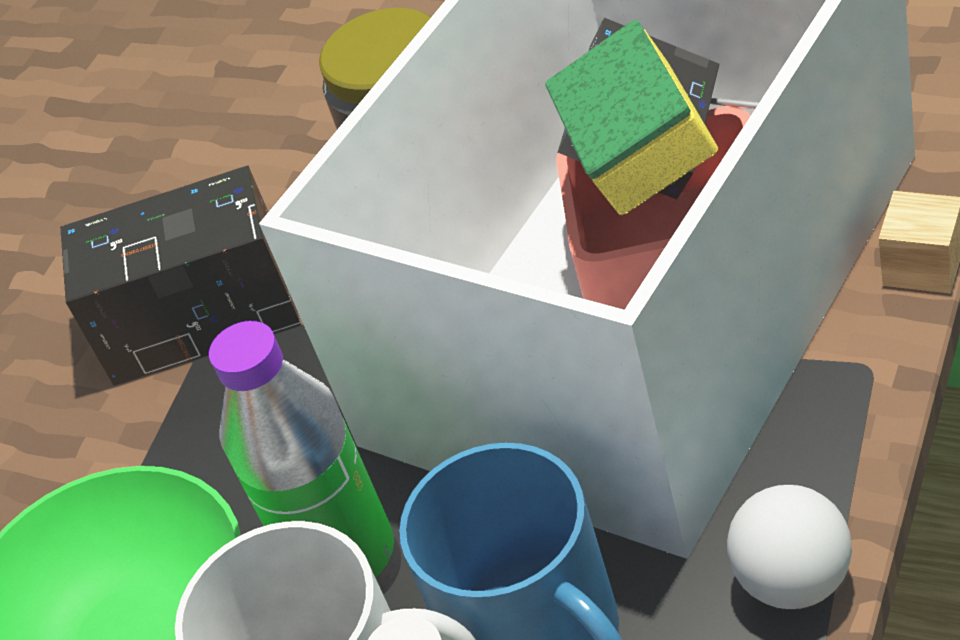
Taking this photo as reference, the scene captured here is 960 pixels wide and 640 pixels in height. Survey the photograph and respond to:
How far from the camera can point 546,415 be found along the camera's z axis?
2.659 feet

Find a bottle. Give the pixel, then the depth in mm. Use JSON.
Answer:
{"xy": [296, 447], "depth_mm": 779}

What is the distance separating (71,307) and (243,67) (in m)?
0.30

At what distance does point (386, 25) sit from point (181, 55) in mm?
276

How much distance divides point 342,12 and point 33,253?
27.9cm

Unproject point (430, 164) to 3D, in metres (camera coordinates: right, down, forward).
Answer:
(-0.026, -0.083, 0.920)

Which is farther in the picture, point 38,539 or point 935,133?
point 935,133

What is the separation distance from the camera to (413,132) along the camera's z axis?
2.950ft

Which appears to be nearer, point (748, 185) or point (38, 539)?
point (748, 185)

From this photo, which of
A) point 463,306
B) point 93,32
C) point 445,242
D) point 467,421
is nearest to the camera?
point 463,306

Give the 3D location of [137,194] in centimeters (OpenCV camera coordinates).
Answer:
(-22.5, -8.2, 113.3)

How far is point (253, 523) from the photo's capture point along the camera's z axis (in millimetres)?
918

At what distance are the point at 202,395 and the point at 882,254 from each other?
0.39 metres

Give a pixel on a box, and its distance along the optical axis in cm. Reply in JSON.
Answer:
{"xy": [173, 274], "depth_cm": 96.5}

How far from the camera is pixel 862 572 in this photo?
2.672 ft

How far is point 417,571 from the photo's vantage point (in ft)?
2.48

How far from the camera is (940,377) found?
2.915 ft

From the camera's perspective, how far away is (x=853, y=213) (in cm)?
92.6

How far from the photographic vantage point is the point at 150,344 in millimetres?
997
